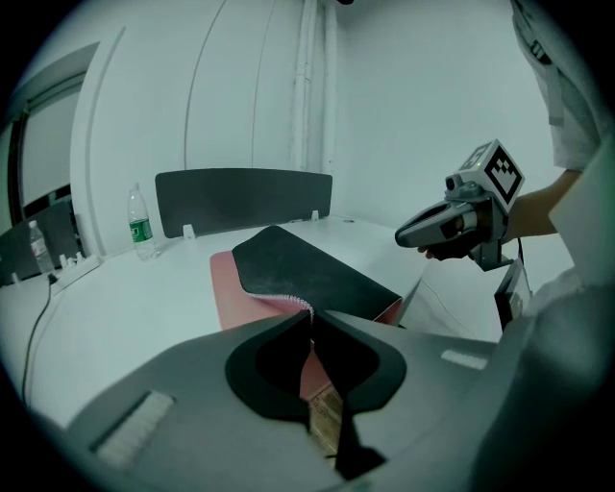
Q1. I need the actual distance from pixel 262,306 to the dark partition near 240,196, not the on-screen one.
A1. 47 cm

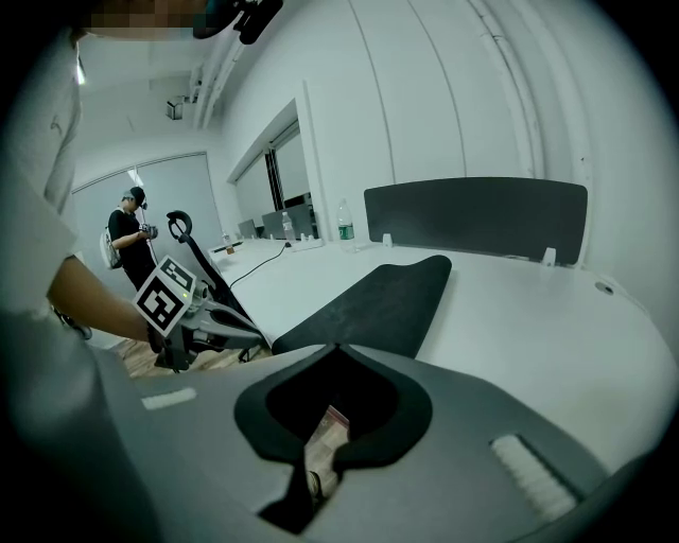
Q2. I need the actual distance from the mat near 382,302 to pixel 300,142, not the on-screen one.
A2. 144 cm

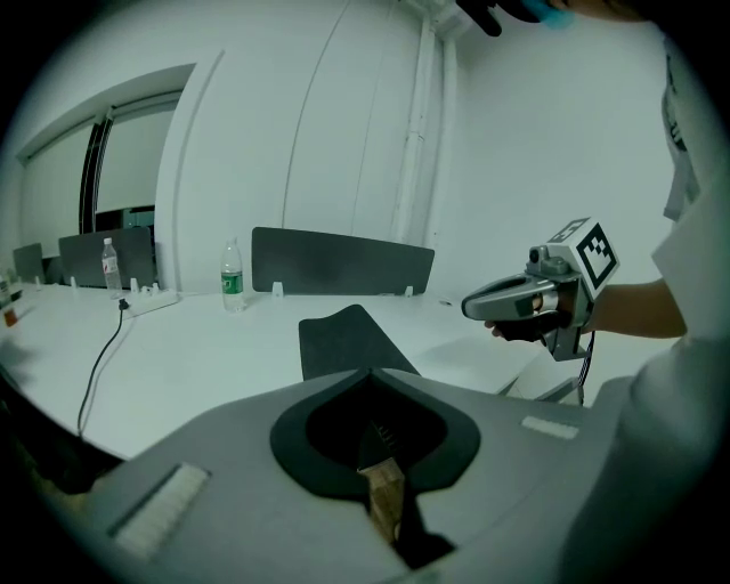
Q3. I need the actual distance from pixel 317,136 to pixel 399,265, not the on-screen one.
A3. 66 cm

